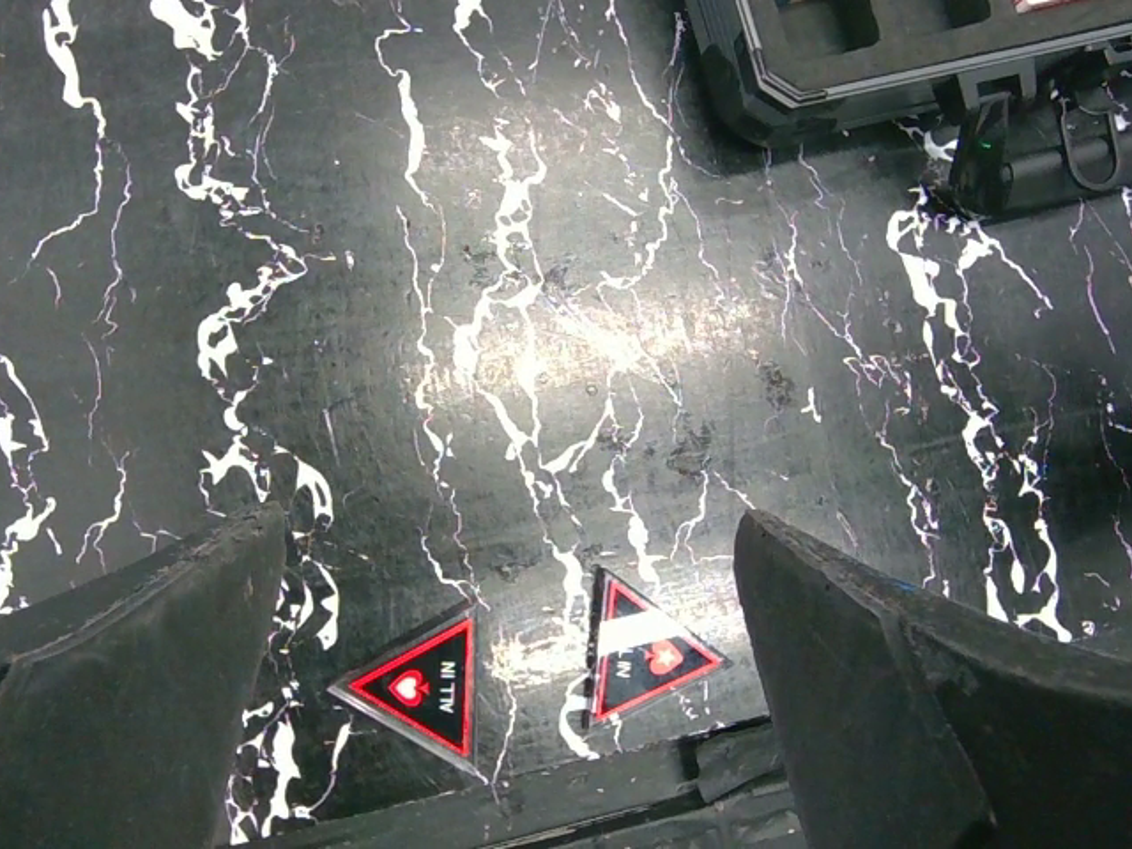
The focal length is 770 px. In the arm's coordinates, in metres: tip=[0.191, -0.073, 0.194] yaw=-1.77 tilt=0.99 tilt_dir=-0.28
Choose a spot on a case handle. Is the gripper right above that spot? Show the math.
Case handle: at (1070, 172)
Spot straight below the gripper: (461, 517)
Gap right in the picture ≈ 0.277 m
Gap up in the picture ≈ 0.157 m
Picture right, in the arm's axes = (cos(yaw), sin(yaw)) = (cos(-1.77), sin(-1.77)) = (-0.198, -0.980)
Picture up, in the arm's axes = (-sin(yaw), cos(yaw)) = (0.980, -0.198)
Move = gap right · picture right + gap up · picture up = 0.277 · (-0.198, -0.980) + 0.157 · (0.980, -0.198) = (0.099, -0.303) m
New position = tip + move = (0.191, -0.073) + (0.099, -0.303) = (0.290, -0.376) m
Length of the move = √(0.099² + (-0.303)²) = 0.319 m
Lined up (within 0.02 m)? 0.319 ≥ 0.02, so no
